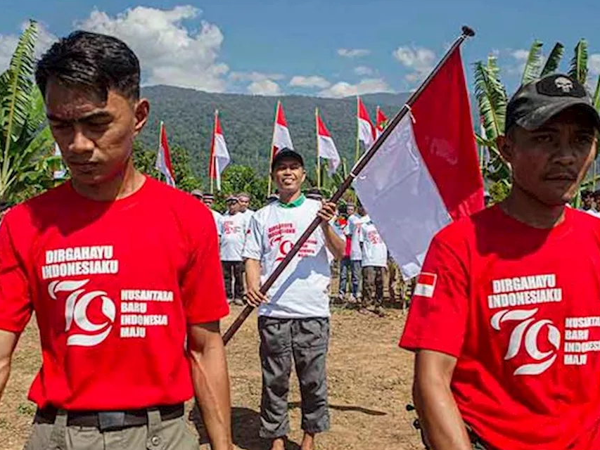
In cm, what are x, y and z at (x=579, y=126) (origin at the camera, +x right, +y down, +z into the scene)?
(84, -29, 216)

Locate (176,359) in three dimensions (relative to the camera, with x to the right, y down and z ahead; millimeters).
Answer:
(-395, 429, 2267)

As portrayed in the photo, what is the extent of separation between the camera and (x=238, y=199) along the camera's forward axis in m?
14.3

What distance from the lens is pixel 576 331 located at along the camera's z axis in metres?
2.16

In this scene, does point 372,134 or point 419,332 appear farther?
point 372,134

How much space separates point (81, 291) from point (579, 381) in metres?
1.53

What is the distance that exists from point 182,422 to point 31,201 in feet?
2.86

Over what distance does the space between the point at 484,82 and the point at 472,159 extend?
12.0 m

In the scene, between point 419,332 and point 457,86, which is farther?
point 457,86

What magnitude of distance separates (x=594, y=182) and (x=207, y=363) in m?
17.2

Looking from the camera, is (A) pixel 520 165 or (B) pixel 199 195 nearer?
(A) pixel 520 165

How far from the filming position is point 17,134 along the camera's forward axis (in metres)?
15.3

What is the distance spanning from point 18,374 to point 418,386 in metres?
7.18

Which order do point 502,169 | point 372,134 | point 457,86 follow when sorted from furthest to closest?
1. point 502,169
2. point 372,134
3. point 457,86

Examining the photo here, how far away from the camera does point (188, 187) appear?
36.6 meters

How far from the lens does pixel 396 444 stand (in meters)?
5.75

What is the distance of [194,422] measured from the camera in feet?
20.5

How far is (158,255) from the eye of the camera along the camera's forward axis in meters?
2.25

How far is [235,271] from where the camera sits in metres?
14.8

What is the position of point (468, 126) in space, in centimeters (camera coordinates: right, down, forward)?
(106, -62, 454)

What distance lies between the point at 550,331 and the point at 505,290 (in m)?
0.18

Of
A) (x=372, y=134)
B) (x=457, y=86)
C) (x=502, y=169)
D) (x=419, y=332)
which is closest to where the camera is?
(x=419, y=332)

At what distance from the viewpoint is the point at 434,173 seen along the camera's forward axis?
4.64 meters
